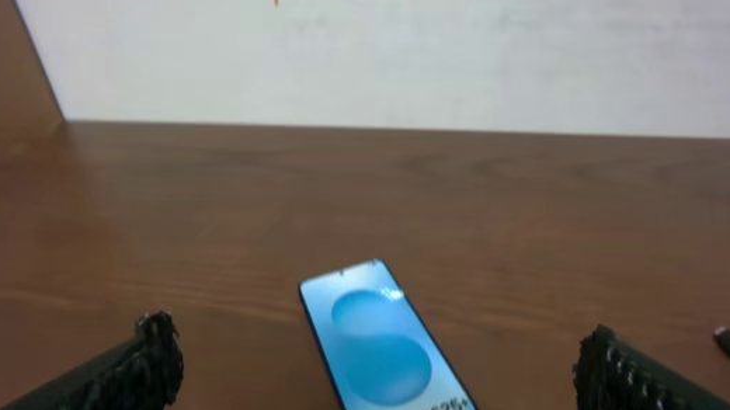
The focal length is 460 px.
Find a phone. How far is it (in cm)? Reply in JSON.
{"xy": [410, 409], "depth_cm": 27.2}
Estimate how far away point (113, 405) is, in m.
0.076
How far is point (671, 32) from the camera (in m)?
0.524
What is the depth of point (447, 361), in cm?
30.0
